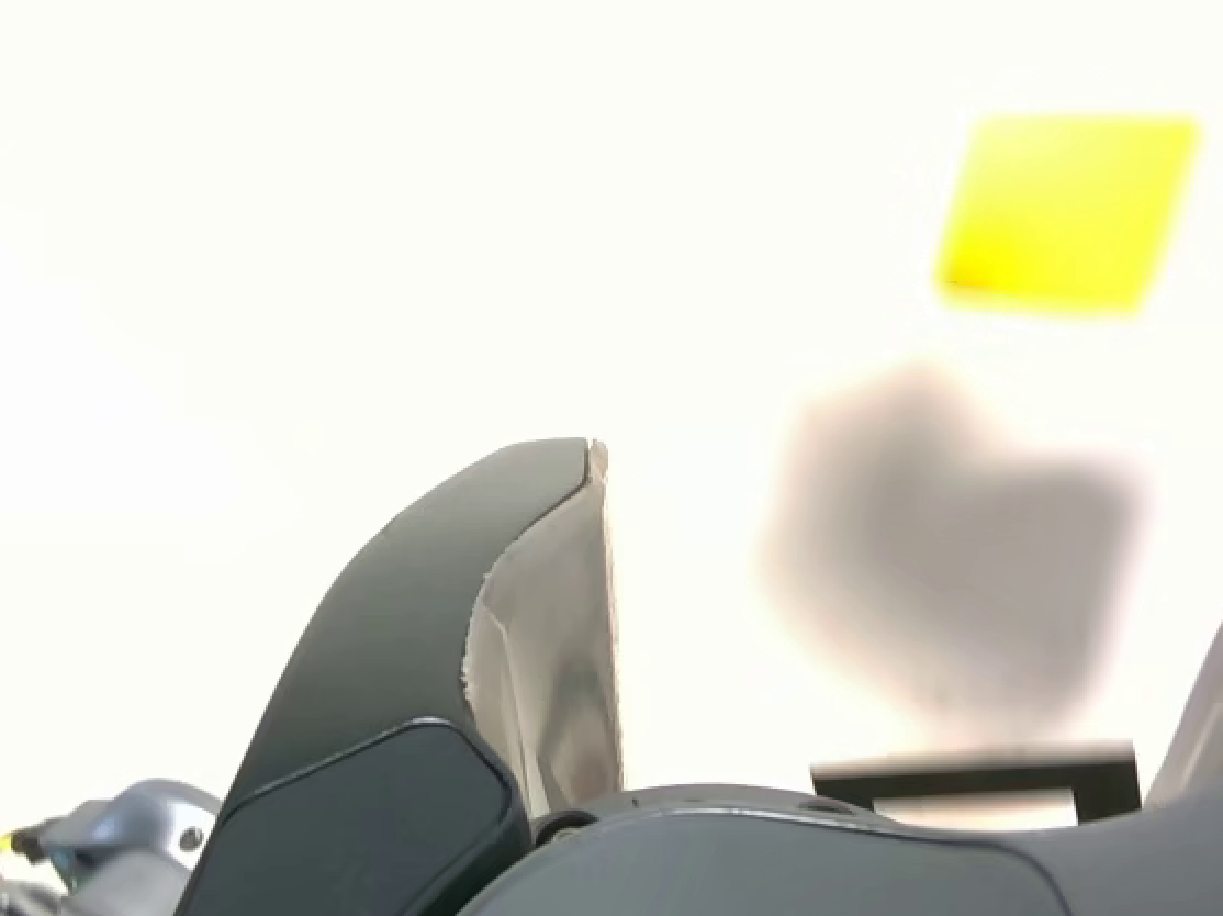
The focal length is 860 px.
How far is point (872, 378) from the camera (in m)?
0.236
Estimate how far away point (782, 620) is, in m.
0.273
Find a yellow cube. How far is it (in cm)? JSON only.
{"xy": [1068, 198], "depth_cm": 20.5}
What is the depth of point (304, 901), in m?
0.062
